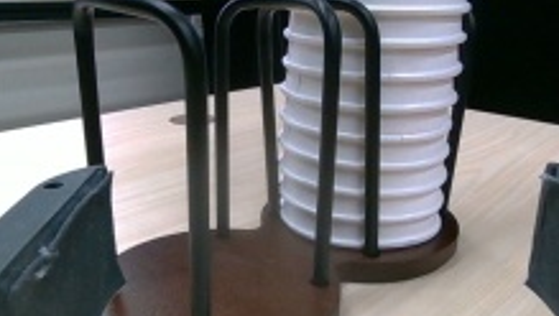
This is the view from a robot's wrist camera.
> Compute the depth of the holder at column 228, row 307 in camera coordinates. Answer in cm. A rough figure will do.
22 centimetres
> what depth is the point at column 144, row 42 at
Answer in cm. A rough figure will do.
180 centimetres
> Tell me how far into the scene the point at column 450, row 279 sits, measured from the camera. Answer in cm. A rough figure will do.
27 centimetres
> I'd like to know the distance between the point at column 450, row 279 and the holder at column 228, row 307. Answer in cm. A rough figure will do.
11 centimetres
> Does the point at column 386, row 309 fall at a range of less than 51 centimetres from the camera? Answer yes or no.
Yes
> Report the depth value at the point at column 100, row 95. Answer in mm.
1726 millimetres
